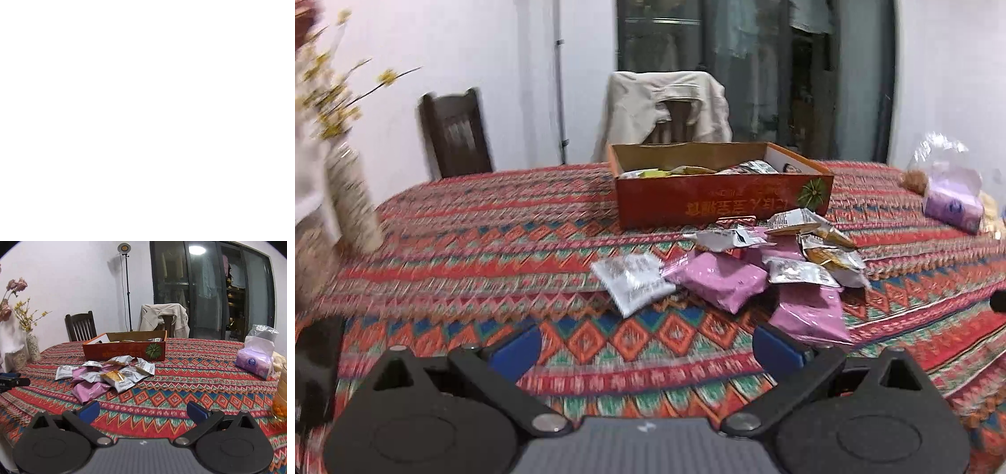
Prompt: I need the depth offset of the surface at (x=60, y=369) relative to the plastic bag @ (x=254, y=361), please. Give it in cm. Roughly is fine.
Response: approx. 7 cm

Prompt: Okay, how far behind the pink packet @ (x=89, y=390) does the surface at (x=78, y=360) sit? Give it in cm. Roughly is fine.
Response: approx. 24 cm

Prompt: Camera distance of the surface at (x=135, y=357)? Give it in cm. Roughly is fine.
Response: approx. 48 cm

Prompt: What's the camera's distance to the surface at (x=219, y=357)? Give it in cm. Roughly is fine.
Response: approx. 47 cm

Prompt: What's the distance between the plastic bag @ (x=254, y=361) and the pink packet @ (x=89, y=390)? Give it in cm. Roughly is fine.
Response: approx. 49 cm

Prompt: Tell me the distance from the viewpoint to the surface at (x=176, y=294). Give it in cm. Roughly is fine.
Response: approx. 199 cm

Prompt: In this picture, how far from the camera is the surface at (x=161, y=372)? Give it in cm. Roughly is fine.
Response: approx. 39 cm

